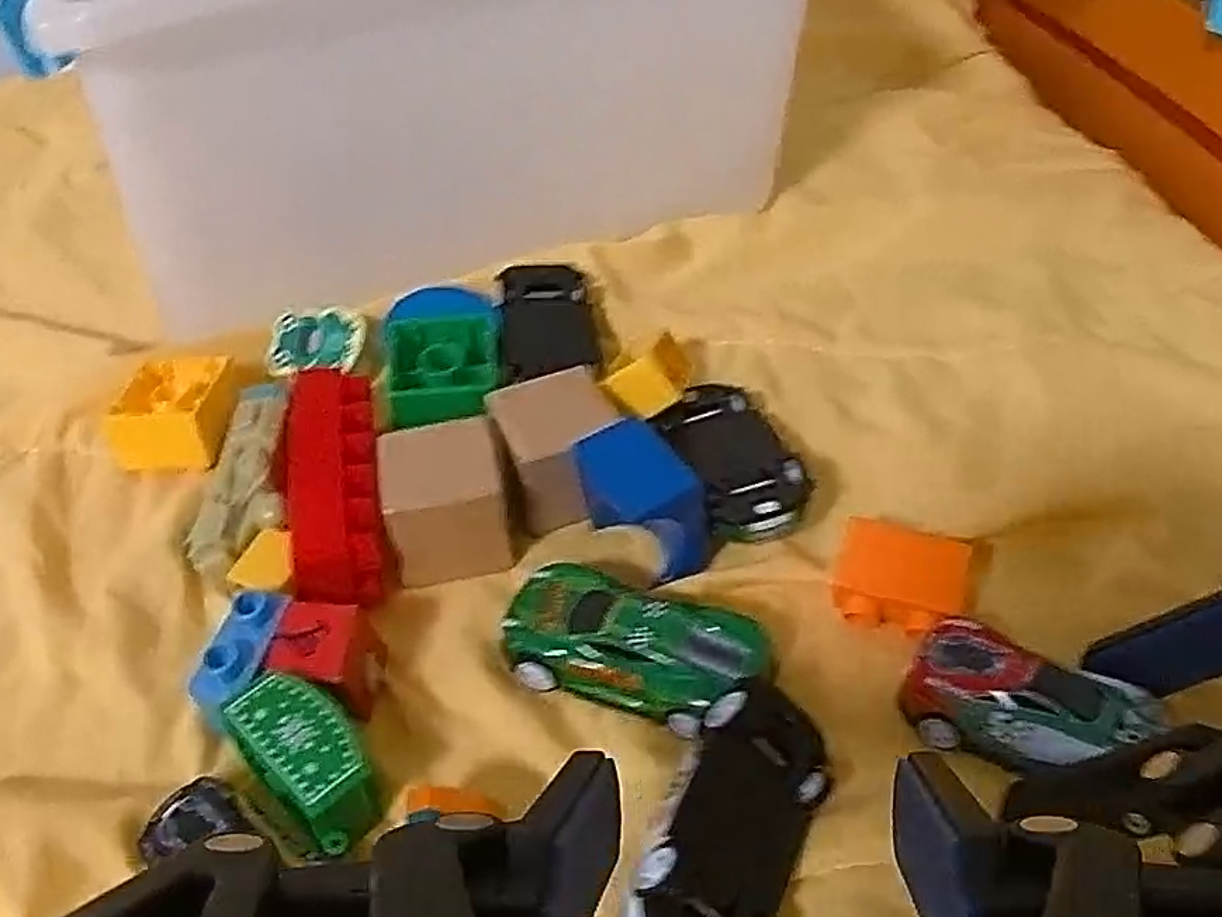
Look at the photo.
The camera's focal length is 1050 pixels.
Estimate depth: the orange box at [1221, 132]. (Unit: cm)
38.9 cm.
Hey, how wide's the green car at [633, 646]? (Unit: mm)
27 mm.
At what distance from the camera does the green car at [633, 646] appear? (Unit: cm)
22.8 cm.
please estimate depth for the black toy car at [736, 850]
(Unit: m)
0.189 m.
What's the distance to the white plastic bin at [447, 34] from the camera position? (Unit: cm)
27.5 cm.
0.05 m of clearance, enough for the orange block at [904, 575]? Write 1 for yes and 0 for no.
1
